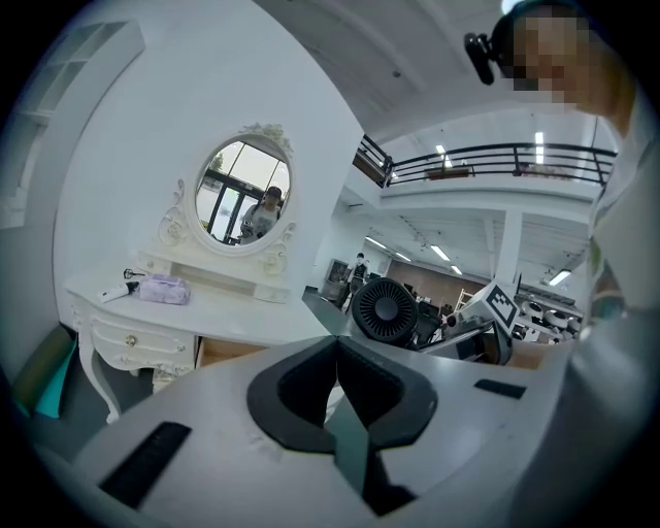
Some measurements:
| distance from camera to pixel (246, 248) (centimetres) | 71.9 |
| front-most of pixel (347, 152), pixel (421, 138) | pixel (347, 152) |
| far object pixel (292, 300) vs pixel (410, 218) | pixel (410, 218) |
